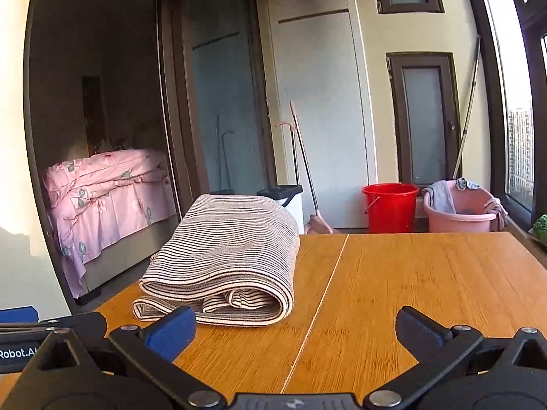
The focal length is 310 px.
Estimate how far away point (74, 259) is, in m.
1.197
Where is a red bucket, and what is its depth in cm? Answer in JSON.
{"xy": [390, 203], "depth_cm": 164.1}
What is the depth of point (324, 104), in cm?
186.6
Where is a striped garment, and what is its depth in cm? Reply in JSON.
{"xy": [228, 261], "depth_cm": 27.5}
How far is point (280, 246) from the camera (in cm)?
31.6
